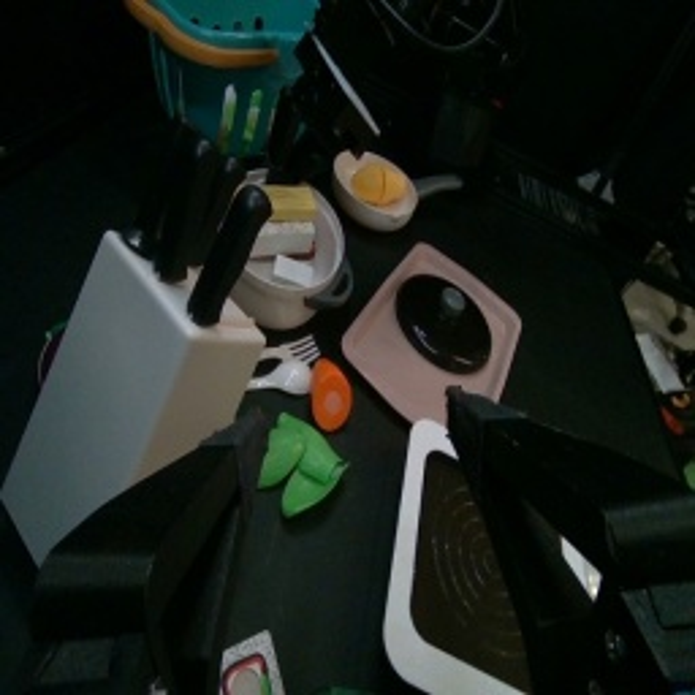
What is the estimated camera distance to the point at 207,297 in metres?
0.206

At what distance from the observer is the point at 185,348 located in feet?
0.664

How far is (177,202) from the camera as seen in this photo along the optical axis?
21.0 cm

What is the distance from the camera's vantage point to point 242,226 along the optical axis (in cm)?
20.0
